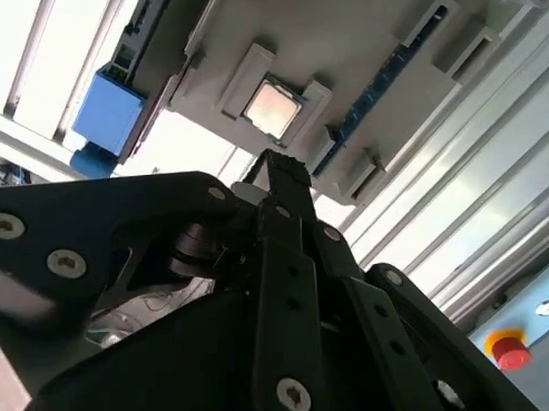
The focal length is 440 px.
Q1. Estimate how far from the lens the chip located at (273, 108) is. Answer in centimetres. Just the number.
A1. 31.3

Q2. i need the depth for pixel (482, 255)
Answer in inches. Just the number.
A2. 16.0

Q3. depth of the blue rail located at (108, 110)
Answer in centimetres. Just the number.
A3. 16.4

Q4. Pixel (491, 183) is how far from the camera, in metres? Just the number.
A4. 0.368

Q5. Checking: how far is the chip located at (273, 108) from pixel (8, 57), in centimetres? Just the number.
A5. 19.4

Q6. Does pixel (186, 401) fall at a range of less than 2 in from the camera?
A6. no

